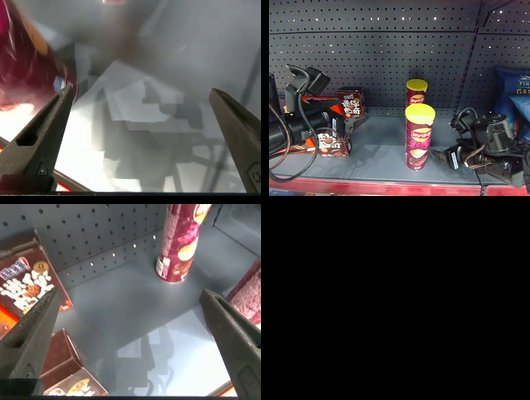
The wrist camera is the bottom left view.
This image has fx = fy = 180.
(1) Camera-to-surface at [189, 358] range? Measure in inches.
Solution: 11.3 inches
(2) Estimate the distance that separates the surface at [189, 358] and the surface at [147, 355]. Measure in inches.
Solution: 2.6 inches
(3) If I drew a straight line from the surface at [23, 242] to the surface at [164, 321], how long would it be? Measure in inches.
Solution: 9.9 inches
